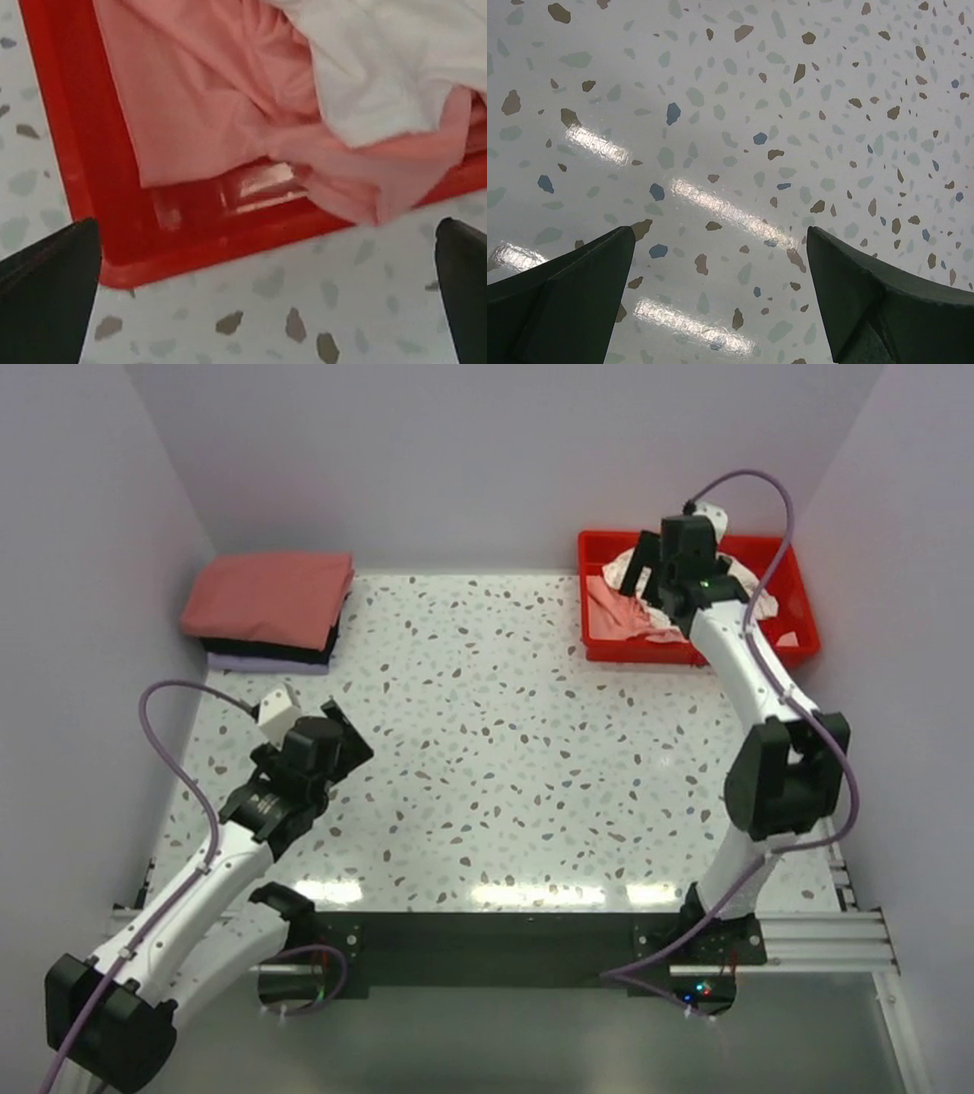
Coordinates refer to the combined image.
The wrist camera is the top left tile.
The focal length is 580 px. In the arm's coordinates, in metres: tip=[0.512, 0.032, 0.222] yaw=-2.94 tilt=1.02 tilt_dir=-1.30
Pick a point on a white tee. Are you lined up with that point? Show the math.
White tee: at (378, 9)
Going straight down, the gripper lands at: (302, 239)
Error right in the picture ≈ 0.039 m
Error up in the picture ≈ 0.117 m
Picture right, in the arm's axes = (cos(yaw), sin(yaw)) = (cos(-2.94), sin(-2.94)) = (-0.980, -0.200)
Picture up, in the arm's axes = (-sin(yaw), cos(yaw)) = (0.200, -0.980)
Move = error right × picture right + error up × picture up = 0.039 × (-0.980, -0.200) + 0.117 × (0.200, -0.980) = (-0.015, -0.122) m
Target = tip + move = (0.512, 0.032) + (-0.015, -0.122) = (0.497, -0.090) m
Distance to move = √((-0.015)² + (-0.122)²) = 0.123 m
Lined up (within 0.02 m)? 0.123 ≥ 0.02, so no
